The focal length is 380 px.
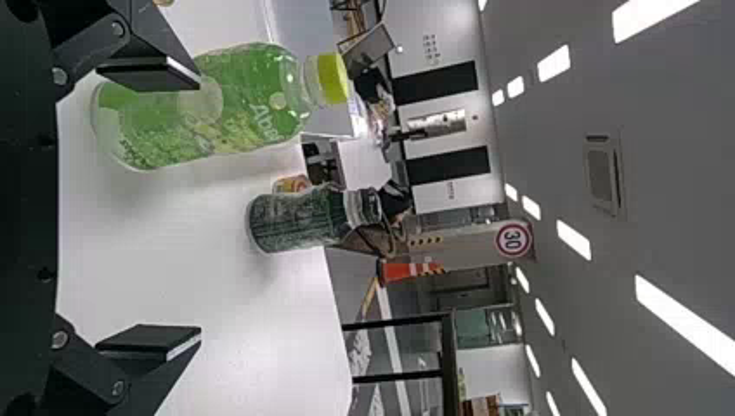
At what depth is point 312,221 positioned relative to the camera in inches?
14.62

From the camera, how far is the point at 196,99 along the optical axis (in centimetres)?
21.5

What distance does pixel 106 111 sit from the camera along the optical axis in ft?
0.738
